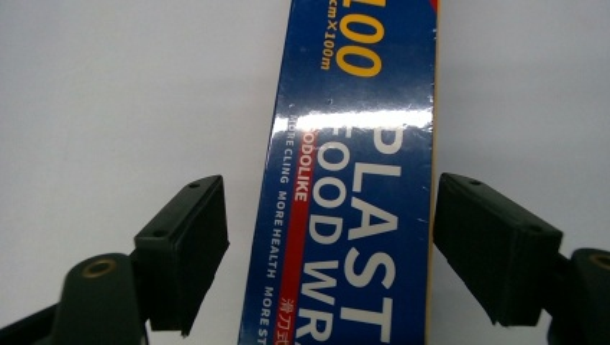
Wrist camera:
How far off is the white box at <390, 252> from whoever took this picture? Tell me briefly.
I can't see the white box here.
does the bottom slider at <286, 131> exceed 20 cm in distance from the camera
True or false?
I don't see any bottom slider in this image.
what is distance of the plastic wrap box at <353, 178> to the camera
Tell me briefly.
The camera is 9.5 cm from the plastic wrap box at <353, 178>.
